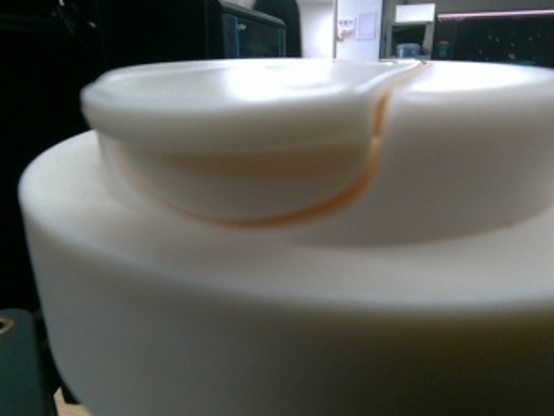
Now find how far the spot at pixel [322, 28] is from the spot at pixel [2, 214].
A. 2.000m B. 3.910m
B
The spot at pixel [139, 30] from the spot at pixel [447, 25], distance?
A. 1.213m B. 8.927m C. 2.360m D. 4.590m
A
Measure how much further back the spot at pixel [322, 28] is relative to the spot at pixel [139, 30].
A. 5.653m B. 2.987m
B
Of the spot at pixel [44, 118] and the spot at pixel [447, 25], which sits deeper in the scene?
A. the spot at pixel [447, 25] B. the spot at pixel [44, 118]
A
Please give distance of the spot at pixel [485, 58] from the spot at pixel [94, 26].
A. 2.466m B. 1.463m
B
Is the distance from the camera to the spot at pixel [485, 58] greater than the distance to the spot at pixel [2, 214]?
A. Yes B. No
A
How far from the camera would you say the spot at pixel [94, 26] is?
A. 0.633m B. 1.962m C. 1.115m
C
